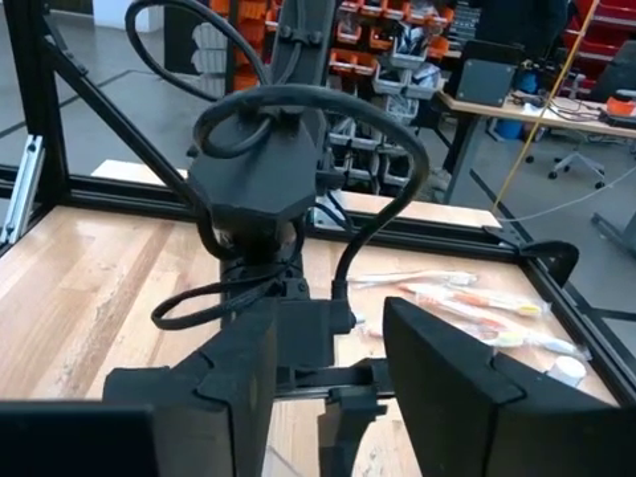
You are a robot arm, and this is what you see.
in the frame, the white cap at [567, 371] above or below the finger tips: Below
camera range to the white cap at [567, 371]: 35.6 cm
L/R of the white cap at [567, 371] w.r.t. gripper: Right
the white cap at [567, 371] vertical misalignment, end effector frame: Down: 17.2 cm
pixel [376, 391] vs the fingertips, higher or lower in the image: Lower
